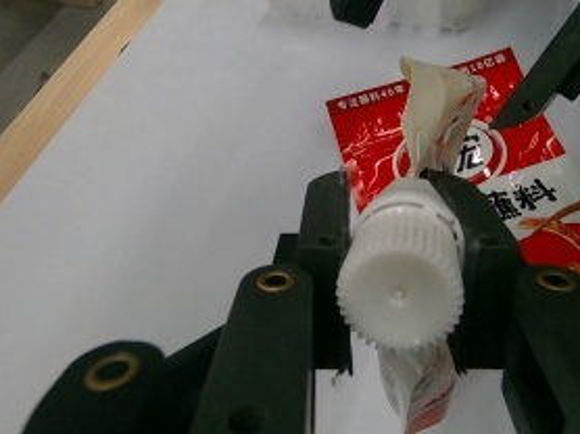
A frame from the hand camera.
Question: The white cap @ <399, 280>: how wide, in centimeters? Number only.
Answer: 1.9

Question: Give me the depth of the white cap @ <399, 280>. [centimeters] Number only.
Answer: 7.4

